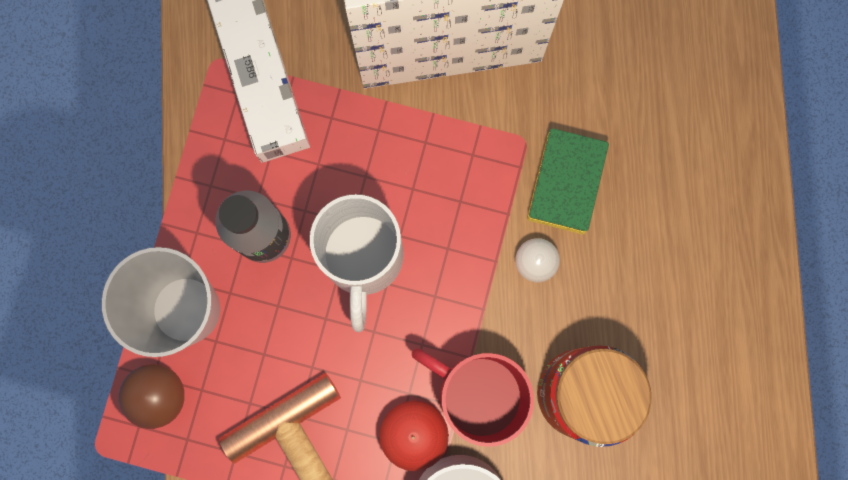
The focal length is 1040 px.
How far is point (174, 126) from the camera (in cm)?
97.4
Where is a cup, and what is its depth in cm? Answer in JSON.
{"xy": [159, 303], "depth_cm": 94.8}
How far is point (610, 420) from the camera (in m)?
0.81
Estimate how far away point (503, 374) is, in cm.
93.8
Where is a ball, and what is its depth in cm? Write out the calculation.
Pixel: (537, 260)
Edge pixels: (533, 239), (541, 281)
Size in pixels = √((541 - 533)² + (281 - 239)²) = 43 px
True size ≈ 3.8 cm
Depth = focal length · true size / size in pixels = 1040 · 3.8 / 43 = 91.9 cm
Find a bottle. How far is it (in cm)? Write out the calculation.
Pixel: (253, 226)
Edge pixels: (232, 248), (274, 206)
Size in pixels = √((274 - 232)² + (248 - 206)²) = 59 px
True size ≈ 5.0 cm
Depth = focal length · true size / size in pixels = 1040 · 5.0 / 59 = 88.1 cm
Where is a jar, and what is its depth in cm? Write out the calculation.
Pixel: (595, 395)
Edge pixels: (594, 346), (594, 445)
Size in pixels = 445 - 346 = 99 px
True size ≈ 7.7 cm
Depth = focal length · true size / size in pixels = 1040 · 7.7 / 99 = 80.9 cm
